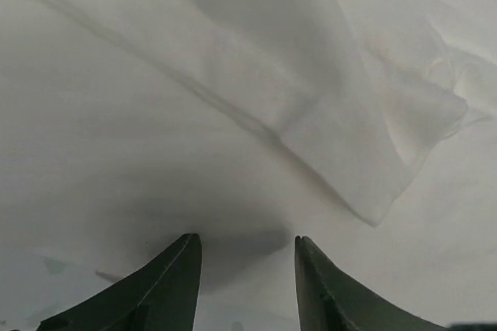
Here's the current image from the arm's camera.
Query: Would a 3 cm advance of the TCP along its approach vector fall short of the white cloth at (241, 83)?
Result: Yes.
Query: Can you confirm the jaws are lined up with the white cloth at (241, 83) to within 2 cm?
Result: No.
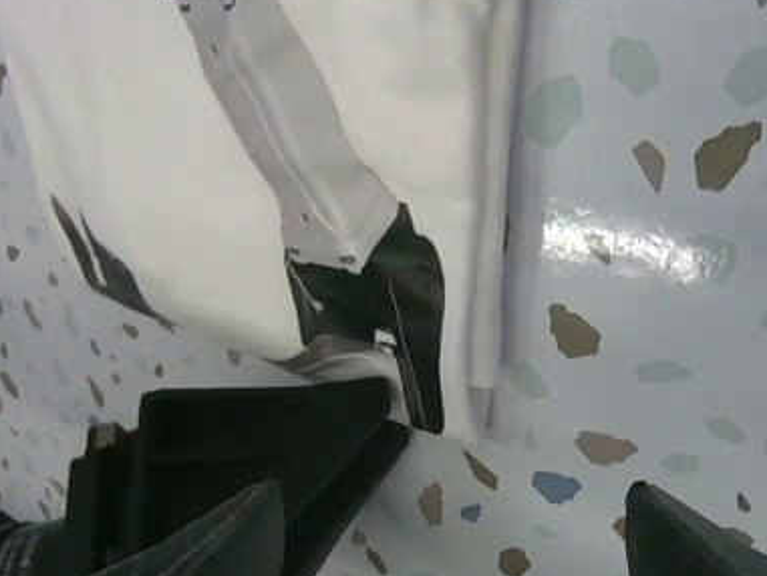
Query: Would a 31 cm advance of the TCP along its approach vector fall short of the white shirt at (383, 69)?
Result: No.
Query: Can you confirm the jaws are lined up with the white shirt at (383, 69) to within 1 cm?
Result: No.
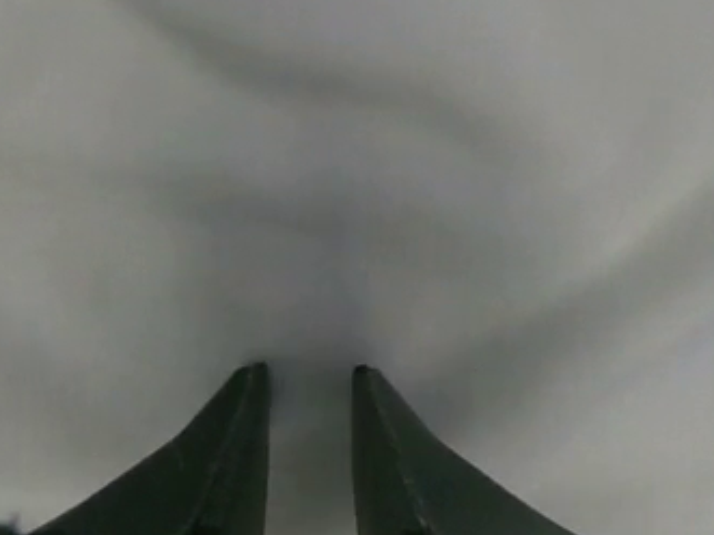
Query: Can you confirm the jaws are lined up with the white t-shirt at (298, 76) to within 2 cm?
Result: No.
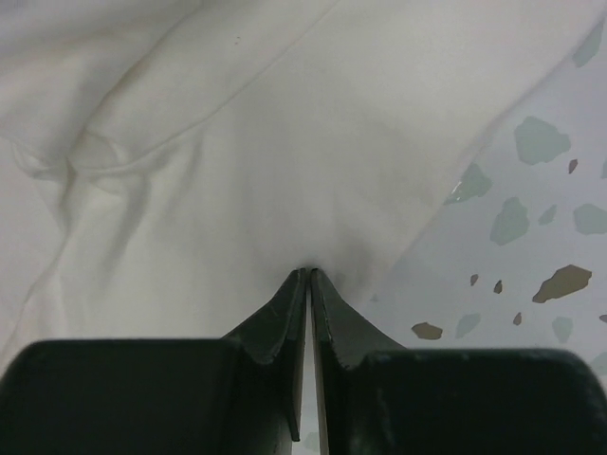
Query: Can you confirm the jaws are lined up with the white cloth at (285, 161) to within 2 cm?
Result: No.
